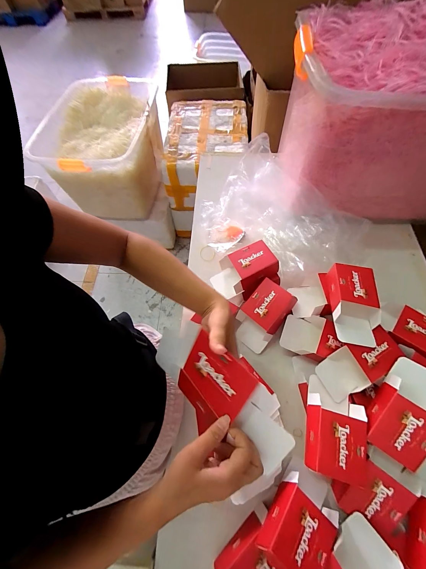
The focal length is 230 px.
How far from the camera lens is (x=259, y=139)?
0.612m

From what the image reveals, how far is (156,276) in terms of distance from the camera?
1.223 feet

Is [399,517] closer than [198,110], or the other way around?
[399,517]

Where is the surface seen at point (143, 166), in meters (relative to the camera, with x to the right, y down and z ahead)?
(-0.348, -0.592, 1.163)

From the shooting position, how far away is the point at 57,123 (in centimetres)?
107.1

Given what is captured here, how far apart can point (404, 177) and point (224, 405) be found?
656 millimetres

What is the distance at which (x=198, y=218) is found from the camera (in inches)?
29.29

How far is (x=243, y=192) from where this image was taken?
2.373 ft

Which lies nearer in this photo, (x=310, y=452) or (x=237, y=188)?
(x=310, y=452)

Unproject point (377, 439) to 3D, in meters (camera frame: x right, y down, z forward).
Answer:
(0.288, 0.270, 0.405)

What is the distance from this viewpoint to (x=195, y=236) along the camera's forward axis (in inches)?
29.45

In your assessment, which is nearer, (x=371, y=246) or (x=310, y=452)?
(x=310, y=452)

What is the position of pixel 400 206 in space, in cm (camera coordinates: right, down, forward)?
(52.5, -21.8, 65.0)

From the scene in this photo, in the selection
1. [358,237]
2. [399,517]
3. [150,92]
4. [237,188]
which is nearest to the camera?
[399,517]

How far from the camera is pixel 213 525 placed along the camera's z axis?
18.67 inches

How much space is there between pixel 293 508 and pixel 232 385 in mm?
298

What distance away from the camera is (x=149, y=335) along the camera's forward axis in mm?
469

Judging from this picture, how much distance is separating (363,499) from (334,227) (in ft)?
1.886

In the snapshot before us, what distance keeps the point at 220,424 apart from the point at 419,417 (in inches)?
14.10

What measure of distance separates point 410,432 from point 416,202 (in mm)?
568

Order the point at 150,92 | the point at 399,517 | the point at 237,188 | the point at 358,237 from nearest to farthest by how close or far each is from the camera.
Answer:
1. the point at 399,517
2. the point at 358,237
3. the point at 237,188
4. the point at 150,92

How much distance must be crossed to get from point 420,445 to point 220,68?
1873 mm

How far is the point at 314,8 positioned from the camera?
0.555 meters
